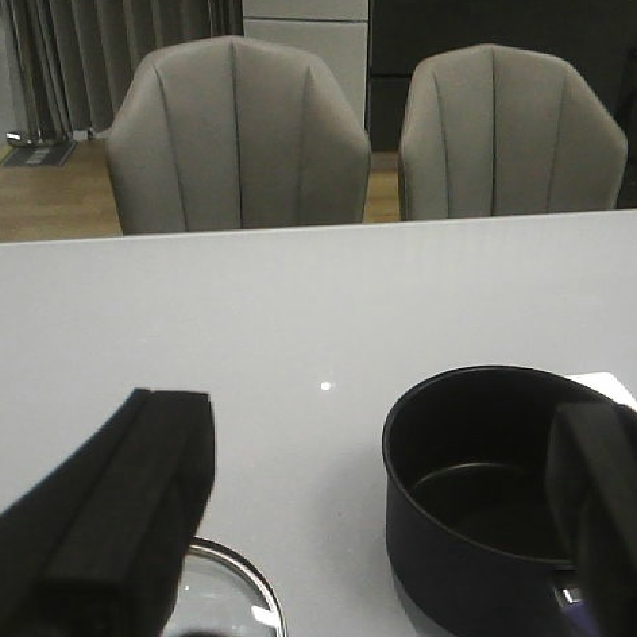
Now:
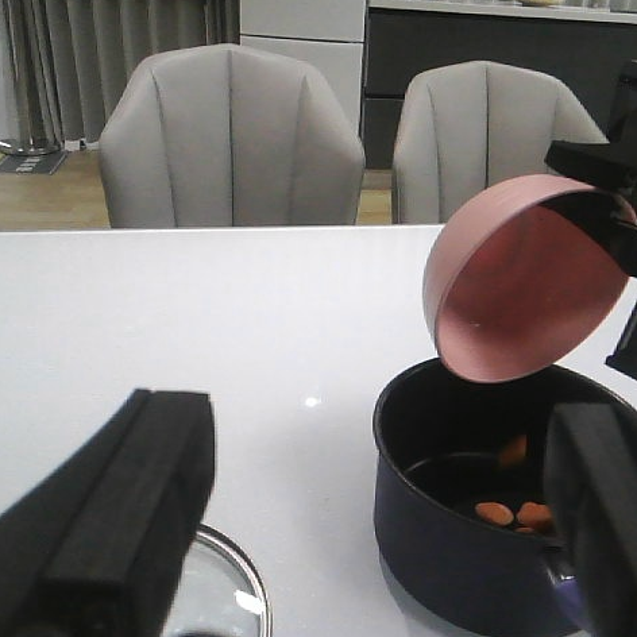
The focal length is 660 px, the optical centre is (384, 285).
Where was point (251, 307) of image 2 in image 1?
[261, 313]
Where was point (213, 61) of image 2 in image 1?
[217, 54]
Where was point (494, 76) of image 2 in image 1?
[500, 60]
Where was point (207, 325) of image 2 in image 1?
[217, 334]
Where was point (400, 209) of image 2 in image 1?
[407, 202]
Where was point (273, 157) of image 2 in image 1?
[279, 150]
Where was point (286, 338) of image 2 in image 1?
[296, 344]
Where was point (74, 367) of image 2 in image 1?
[89, 381]
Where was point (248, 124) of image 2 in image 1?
[254, 118]
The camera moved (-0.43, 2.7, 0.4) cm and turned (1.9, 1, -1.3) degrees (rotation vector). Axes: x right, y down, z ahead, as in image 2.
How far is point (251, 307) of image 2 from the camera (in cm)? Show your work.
In image 1: (261, 313)
Lens distortion: small
With the camera's turn undone = (261, 313) rotated by (-1.9, -1, 1.3) degrees = (248, 332)
Disparity in y = 332 - 307 = 25 px
Pixels from centre = 332 - 285 = 47 px
Depth = (focal length × move down - pixels from centre × move ahead) / disparity = (660 × 2.7 - 47 × 0.4) / 25 = (1782 - 18.8) / 25 = 1763.2 / 25 = 70.5 cm
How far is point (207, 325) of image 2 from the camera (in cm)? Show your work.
In image 1: (217, 334)
Lens distortion: small
With the camera's turn undone = (217, 334) rotated by (-1.9, -1, 1.3) degrees = (203, 352)
Disparity in y = 352 - 325 = 27 px
Pixels from centre = 352 - 285 = 67 px
Depth = (focal length × move down - pixels from centre × move ahead) / disparity = (660 × 2.7 - 67 × 0.4) / 27 = (1782 - 26.8) / 27 = 1755.2 / 27 = 65.0 cm
